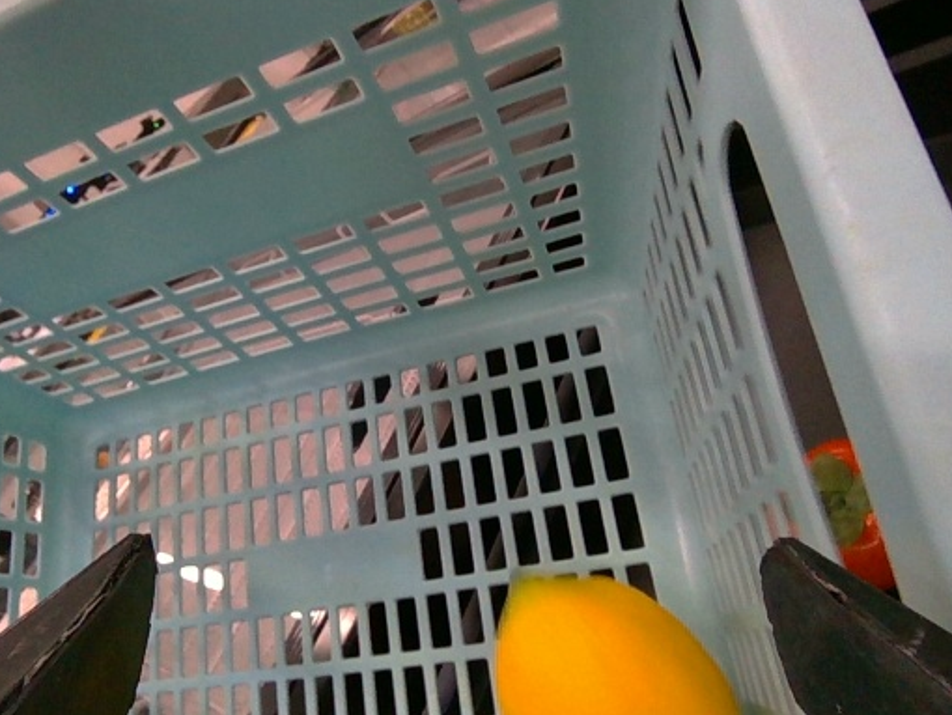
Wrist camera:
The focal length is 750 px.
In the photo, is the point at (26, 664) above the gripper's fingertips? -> No.
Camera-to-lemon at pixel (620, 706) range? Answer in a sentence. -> The camera is separated from the lemon at pixel (620, 706) by 20.1 cm.
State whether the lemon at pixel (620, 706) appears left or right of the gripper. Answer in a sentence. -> To grasp the lemon at pixel (620, 706), the jaws have to slide right.
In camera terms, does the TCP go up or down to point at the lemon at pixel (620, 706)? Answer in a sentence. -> In the wrist camera frame, the gripper points at the lemon at pixel (620, 706) by going down.
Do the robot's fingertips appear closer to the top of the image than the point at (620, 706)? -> Yes.
